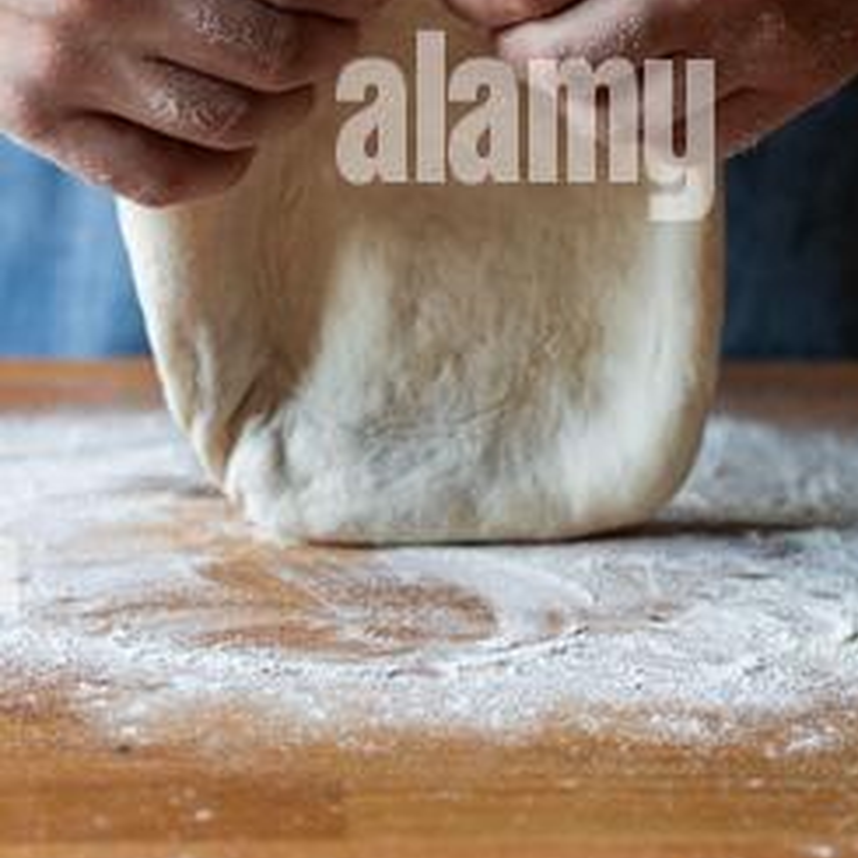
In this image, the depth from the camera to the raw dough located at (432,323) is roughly 89 cm.
